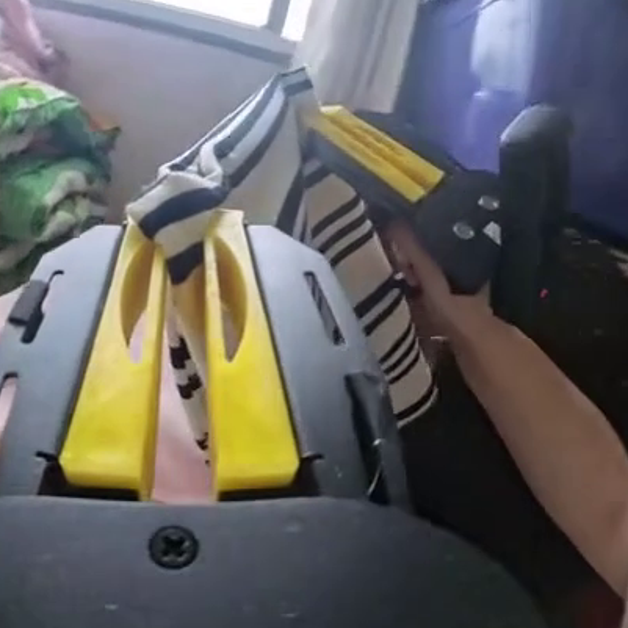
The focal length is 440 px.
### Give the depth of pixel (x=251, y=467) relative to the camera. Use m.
0.070 m

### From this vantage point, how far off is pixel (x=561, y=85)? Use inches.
21.2 in

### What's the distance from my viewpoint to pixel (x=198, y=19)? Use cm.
92.8 cm

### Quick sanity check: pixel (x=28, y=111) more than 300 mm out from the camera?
Yes

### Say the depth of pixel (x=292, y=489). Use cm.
7.2 cm

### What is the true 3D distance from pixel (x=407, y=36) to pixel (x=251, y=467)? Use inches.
39.9 in

